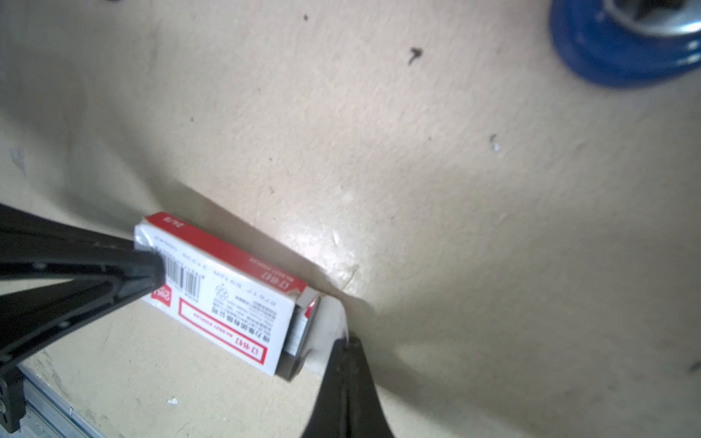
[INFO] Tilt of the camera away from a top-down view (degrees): 22
